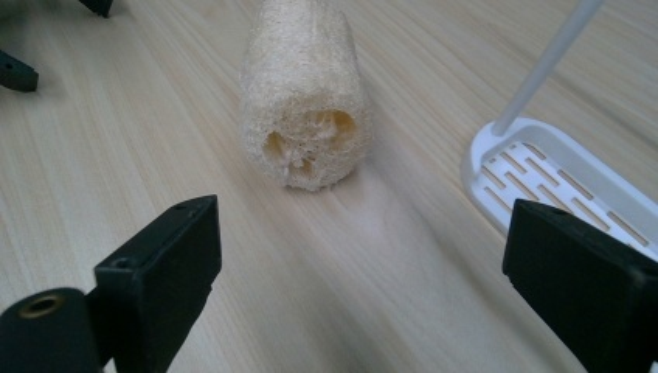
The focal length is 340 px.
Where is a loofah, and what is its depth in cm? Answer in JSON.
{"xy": [308, 128], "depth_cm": 15.3}
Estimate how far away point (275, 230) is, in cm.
17.2
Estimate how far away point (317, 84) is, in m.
0.139
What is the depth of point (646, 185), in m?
0.191
